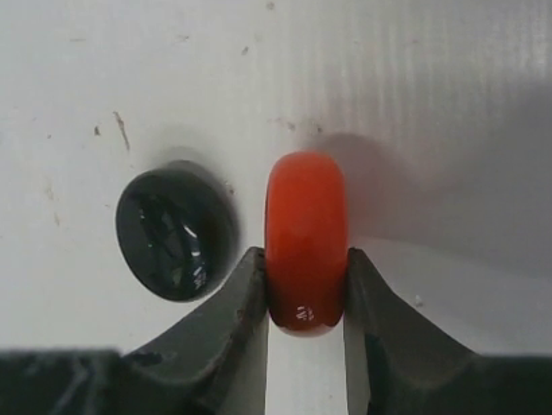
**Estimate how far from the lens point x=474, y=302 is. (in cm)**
Roughly 14.2cm.

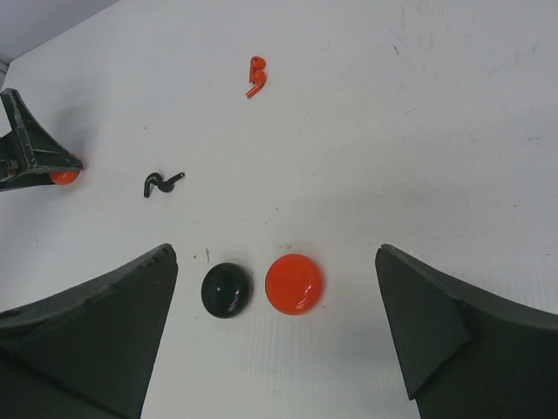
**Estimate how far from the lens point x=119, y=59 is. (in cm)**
Roughly 53.3cm.

